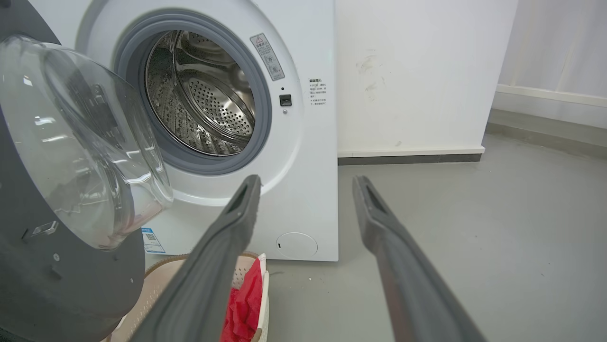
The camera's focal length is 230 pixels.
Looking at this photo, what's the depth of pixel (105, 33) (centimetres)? 43.3
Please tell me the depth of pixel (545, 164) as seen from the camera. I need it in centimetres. 98.8
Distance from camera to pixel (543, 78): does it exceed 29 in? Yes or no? Yes
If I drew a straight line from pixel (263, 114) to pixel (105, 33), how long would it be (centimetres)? 33.8
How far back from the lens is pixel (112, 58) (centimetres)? 45.8
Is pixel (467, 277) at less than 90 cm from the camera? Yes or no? Yes
